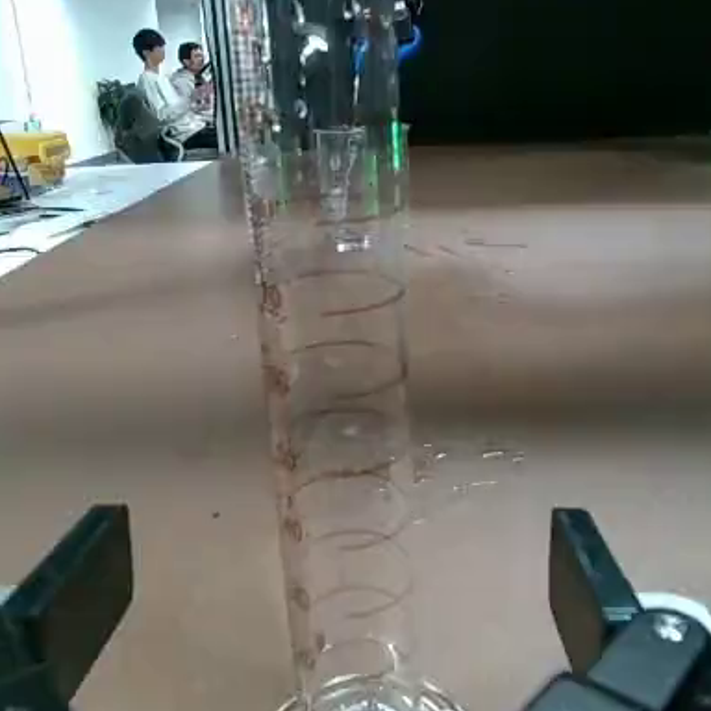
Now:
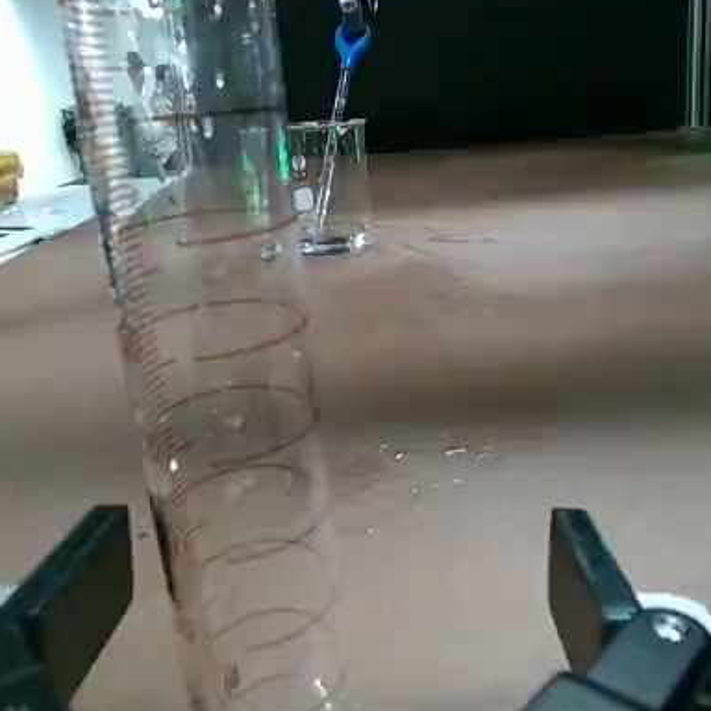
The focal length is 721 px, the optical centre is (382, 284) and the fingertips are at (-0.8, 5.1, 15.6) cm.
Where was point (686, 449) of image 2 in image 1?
[702, 459]
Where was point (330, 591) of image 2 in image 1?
[409, 575]
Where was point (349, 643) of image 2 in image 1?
[419, 620]
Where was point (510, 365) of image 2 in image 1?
[541, 373]
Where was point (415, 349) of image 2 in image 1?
[453, 353]
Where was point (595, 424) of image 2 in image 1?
[619, 432]
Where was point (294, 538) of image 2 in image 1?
[384, 533]
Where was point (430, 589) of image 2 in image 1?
[467, 578]
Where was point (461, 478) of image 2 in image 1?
[496, 479]
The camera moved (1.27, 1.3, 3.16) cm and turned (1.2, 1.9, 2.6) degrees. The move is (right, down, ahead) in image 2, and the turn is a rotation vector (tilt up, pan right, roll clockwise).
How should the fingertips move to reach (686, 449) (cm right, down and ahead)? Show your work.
Match in image 1: (702, 459)
Lens distortion: small, but the point shifts too little to triangulate reliably
Depth ≈ 28.6 cm
Right of the camera = (x - centre x) * depth / focal length = (686 - 382) * 28.6 / 721 = 12.1 cm
Down from the camera = (y - centre y) * depth / focal length = (449 - 284) * 28.6 / 721 = 6.5 cm
From the fingertips = (right, down, depth) - fingertips = (12.1, 6.5, 28.6) - (-0.8, 5.1, 15.6) = (12.9, 1.4, 13.0) cm
If I closed now, would that point be between the fingertips? no
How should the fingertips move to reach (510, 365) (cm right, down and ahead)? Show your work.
Match in image 1: (541, 373)
Lens distortion: small
Corrected for the turn = (541, 373) rotated by (-1.2, -1.9, -2.6) degrees = (521, 381)
Shift in y = 381 - 365 = 16 px
Pixels from centre = 381 - 284 = 97 px
Depth = (focal length * move down - pixels from centre * move ahead) / shift = (721 * 1.3 - 97 * 3.16) / 16 = (937.3 - 306.52) / 16 = 630.78 / 16 = 39.4 cm
Right of the camera = (x - centre x) * depth / focal length = (510 - 382) * 39.4 / 721 = 7.0 cm
Down from the camera = (y - centre y) * depth / focal length = (365 - 284) * 39.4 / 721 = 4.4 cm
From the fingertips = (right, down, depth) - fingertips = (7.0, 4.4, 39.4) - (-0.8, 5.1, 15.6) = (7.8, -0.7, 23.8) cm
If I closed now, would that point be between the fingertips? no
